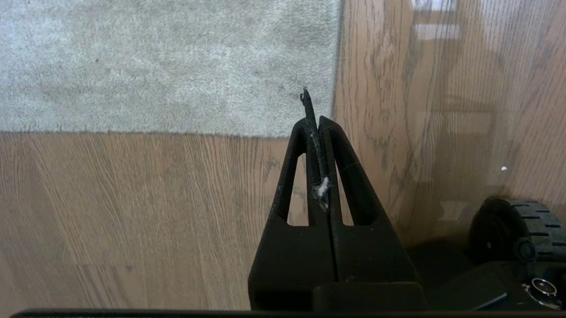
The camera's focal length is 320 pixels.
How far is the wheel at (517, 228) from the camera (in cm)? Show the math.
True span ≈ 13.3 cm
Opposite edges: (470, 229), (562, 228)
Span in pixels = sqrt((562 - 470)^2 + (229 - 228)^2) = 92 px
Depth = focal length * true span / span in pixels = 320 * 13.3 / 92 = 46.3 cm
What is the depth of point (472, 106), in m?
0.477
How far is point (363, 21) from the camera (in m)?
0.435
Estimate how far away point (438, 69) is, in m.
0.457
